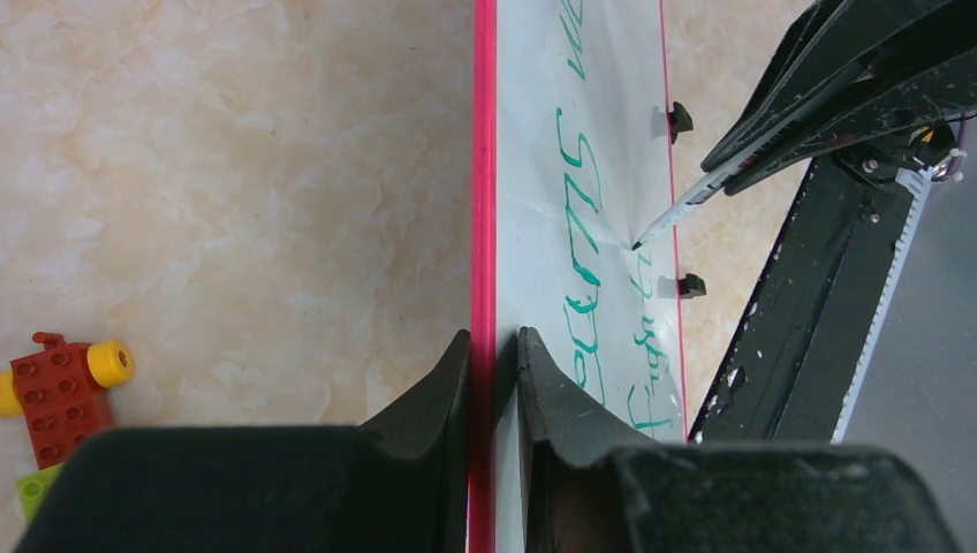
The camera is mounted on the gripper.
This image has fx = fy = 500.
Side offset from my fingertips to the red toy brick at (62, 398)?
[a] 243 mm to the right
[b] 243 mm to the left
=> b
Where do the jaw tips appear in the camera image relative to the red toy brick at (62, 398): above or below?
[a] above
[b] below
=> a
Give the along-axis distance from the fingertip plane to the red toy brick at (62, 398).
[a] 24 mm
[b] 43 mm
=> b
